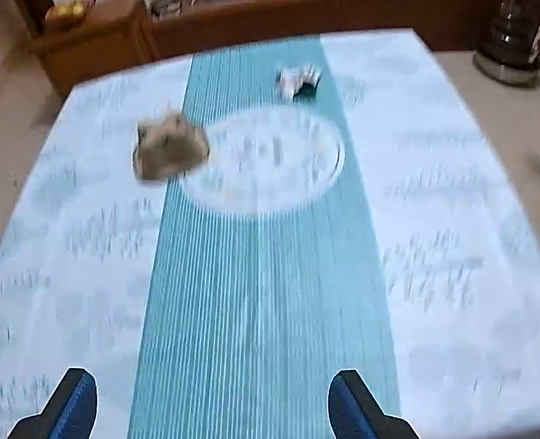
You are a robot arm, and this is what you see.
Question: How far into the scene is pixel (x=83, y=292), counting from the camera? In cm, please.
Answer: 40.8 cm

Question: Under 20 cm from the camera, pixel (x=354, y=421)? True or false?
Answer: true

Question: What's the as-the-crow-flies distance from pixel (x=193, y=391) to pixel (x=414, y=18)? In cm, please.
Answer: 185.2 cm

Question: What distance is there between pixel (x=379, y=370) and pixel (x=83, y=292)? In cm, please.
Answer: 30.4 cm

